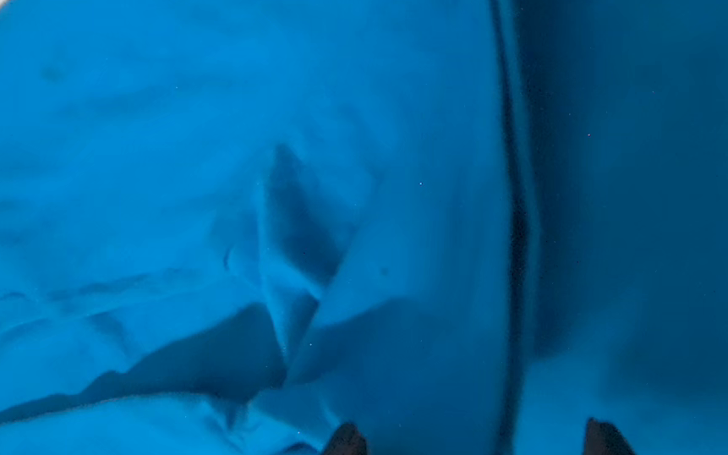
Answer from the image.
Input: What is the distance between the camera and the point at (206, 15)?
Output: approximately 154 millimetres
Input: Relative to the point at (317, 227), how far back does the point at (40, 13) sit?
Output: approximately 46 millimetres
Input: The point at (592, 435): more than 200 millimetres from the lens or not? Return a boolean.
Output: false
